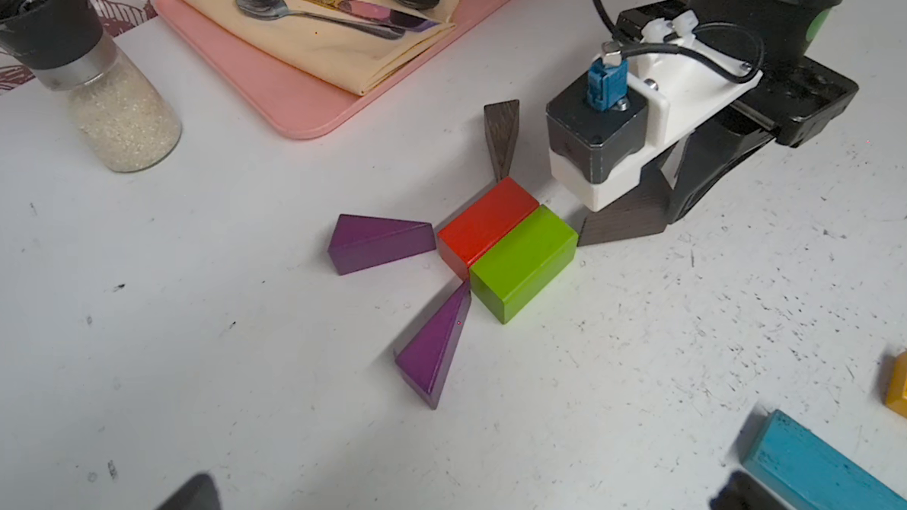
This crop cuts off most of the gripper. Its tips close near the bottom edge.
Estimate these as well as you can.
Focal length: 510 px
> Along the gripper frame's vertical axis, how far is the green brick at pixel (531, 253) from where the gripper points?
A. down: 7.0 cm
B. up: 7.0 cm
A. down: 7.0 cm
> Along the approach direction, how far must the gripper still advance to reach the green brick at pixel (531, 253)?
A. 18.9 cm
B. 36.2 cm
A. 18.9 cm
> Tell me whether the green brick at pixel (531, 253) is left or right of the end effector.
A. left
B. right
B. right
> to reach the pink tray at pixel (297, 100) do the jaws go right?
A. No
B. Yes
A. No
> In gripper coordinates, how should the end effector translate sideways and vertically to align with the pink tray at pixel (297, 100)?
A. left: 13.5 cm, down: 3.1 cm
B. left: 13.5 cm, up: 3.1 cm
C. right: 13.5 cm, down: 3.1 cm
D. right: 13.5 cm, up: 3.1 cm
A. left: 13.5 cm, down: 3.1 cm
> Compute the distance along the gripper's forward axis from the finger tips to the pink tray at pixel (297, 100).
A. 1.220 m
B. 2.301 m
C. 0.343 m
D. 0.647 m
C. 0.343 m
